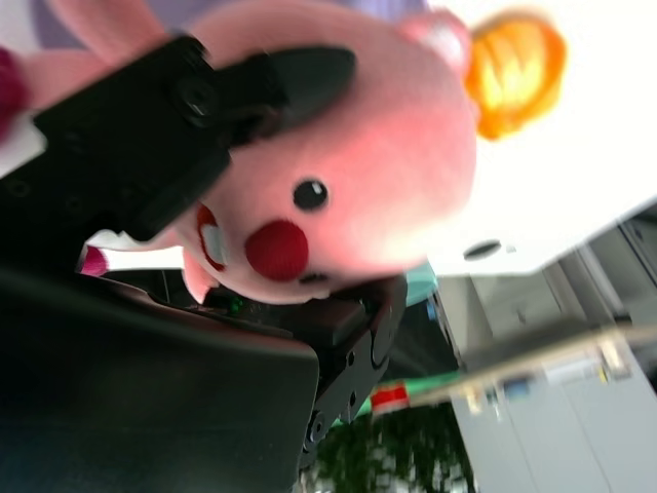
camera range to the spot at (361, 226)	107mm
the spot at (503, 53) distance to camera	246mm
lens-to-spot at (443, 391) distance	2251mm
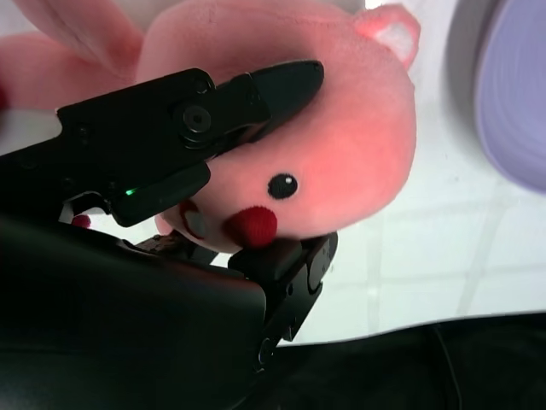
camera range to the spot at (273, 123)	91mm
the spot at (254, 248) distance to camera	107mm
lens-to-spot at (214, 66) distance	105mm
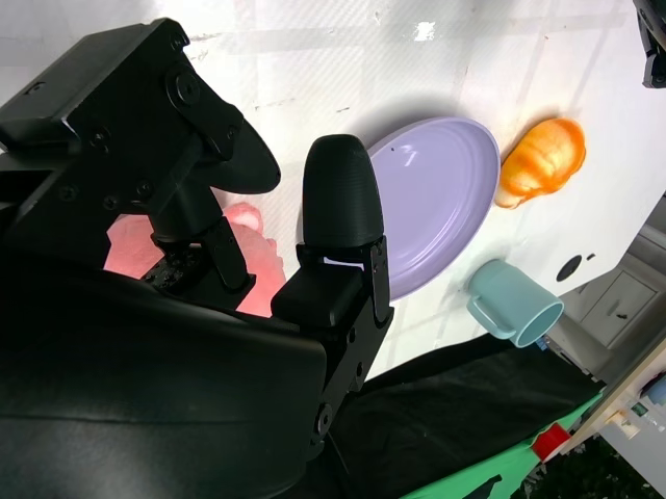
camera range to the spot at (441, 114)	332mm
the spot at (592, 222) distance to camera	639mm
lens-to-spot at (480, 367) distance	1022mm
